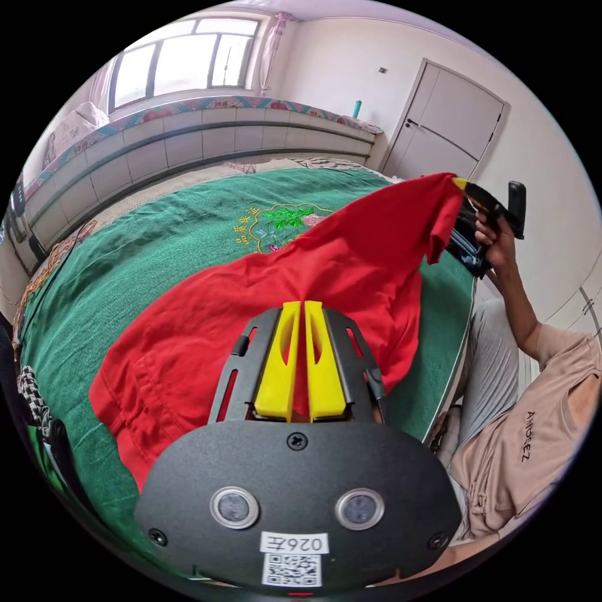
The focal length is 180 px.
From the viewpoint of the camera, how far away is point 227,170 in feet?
2.33

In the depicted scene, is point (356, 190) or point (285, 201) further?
point (356, 190)

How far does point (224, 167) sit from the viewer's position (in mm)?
740

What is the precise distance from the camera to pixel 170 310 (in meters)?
0.24

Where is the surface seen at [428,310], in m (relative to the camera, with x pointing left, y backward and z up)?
(-0.363, -0.436, -0.008)

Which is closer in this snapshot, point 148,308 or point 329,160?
point 148,308

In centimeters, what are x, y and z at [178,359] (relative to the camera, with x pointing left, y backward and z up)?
(17.9, -21.1, -7.4)

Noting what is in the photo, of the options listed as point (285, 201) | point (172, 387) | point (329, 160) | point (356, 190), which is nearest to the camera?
point (172, 387)

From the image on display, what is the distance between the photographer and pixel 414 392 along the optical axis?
301 mm

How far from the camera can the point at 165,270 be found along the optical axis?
13.10 inches

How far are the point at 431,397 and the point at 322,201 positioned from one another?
738mm

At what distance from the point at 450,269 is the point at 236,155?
192.6cm

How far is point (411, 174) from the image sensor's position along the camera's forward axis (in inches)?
89.38

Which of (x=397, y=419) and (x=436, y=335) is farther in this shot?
(x=436, y=335)

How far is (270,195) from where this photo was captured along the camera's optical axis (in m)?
0.58

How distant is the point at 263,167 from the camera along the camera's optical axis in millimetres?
791

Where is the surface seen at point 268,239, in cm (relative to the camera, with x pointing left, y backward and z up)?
(9.3, -45.9, 18.4)

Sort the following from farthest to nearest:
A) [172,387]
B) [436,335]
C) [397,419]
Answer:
[436,335], [397,419], [172,387]

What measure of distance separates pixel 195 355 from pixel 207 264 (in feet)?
0.75

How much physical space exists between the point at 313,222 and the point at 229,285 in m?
0.38

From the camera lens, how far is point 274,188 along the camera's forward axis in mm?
615

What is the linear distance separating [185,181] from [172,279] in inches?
26.05

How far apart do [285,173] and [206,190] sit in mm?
398
